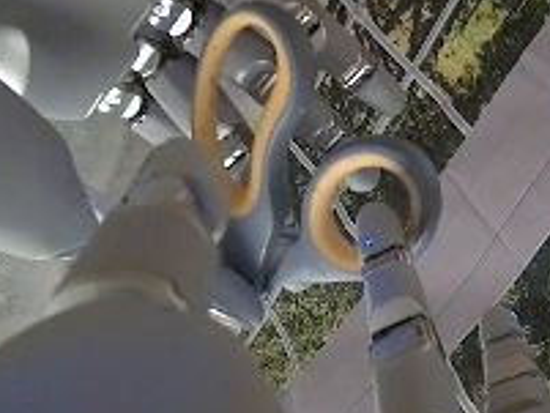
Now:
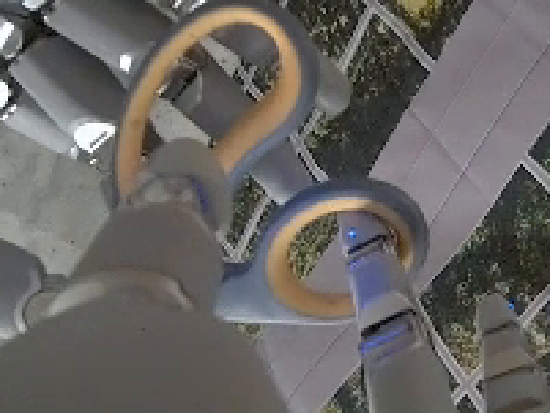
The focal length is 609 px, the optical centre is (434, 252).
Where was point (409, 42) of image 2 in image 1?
[446, 107]
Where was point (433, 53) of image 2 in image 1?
[470, 119]
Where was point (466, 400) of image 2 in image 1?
out of view
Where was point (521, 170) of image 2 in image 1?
out of view
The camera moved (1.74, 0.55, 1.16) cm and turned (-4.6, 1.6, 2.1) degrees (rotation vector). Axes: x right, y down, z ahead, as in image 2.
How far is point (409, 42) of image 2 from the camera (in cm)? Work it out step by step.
Match in image 1: (446, 107)
Lens distortion: small, but non-square pixels can throw off triangulation
Depth by eye ≈ 71.2 cm
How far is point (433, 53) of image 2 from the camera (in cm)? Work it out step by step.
Match in image 1: (470, 119)
Lens distortion: small, but non-square pixels can throw off triangulation
Depth by eye ≈ 69.3 cm
